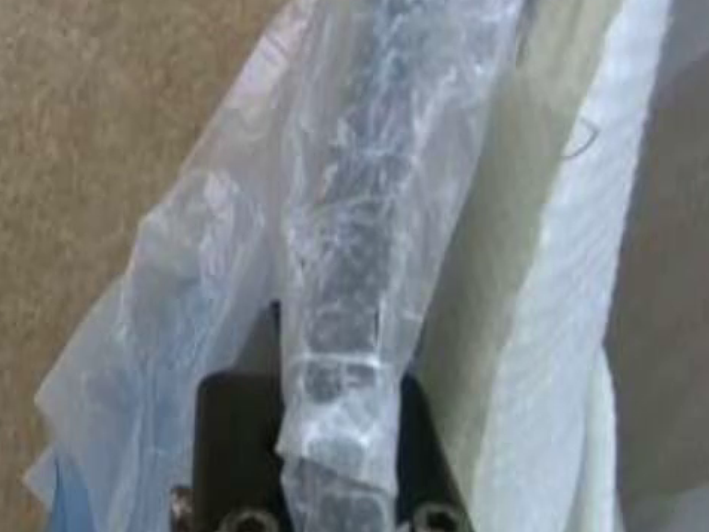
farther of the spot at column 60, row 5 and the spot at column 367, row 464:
the spot at column 60, row 5
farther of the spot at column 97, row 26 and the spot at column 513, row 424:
the spot at column 97, row 26
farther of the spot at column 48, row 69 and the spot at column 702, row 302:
the spot at column 48, row 69
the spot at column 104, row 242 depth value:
39.1 centimeters
